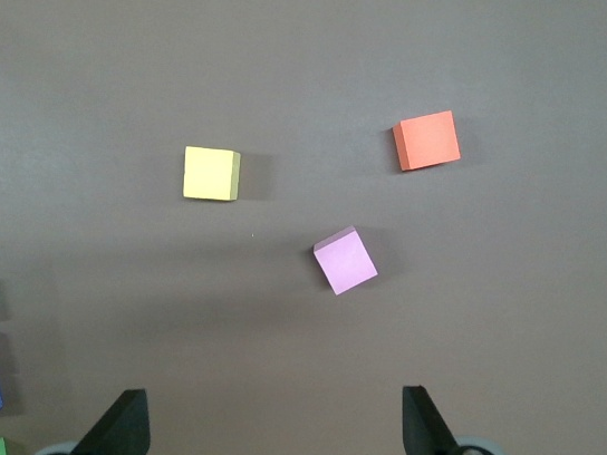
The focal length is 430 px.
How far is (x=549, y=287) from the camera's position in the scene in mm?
586

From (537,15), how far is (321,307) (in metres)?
0.474

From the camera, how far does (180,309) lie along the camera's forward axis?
615 mm

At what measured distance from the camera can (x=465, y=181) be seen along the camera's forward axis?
0.577m

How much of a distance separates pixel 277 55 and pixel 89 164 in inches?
11.75

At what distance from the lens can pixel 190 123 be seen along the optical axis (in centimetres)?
58.6

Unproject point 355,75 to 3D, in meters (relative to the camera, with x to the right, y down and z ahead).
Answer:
(0.068, -0.200, 0.570)

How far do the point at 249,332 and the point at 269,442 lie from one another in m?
0.170

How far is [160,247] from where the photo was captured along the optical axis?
0.607 metres

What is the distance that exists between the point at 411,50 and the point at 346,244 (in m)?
0.268

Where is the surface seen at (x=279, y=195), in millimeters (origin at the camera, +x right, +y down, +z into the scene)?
(-33, -43, 591)

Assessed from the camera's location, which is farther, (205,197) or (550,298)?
(550,298)

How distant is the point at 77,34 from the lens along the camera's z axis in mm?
581

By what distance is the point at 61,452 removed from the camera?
107 mm

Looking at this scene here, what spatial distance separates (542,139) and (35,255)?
72.1 centimetres

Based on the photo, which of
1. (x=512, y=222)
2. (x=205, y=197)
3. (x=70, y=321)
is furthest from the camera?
(x=70, y=321)

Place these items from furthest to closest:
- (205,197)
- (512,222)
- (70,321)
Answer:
(70,321) > (512,222) > (205,197)

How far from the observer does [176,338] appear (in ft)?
2.035

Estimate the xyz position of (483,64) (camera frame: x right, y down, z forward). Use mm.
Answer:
(234, -213, 560)

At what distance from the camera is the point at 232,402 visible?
2.056 feet

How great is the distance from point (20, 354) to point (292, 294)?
1.371 ft

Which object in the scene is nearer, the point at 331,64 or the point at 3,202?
the point at 331,64

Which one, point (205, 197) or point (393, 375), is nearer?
point (205, 197)
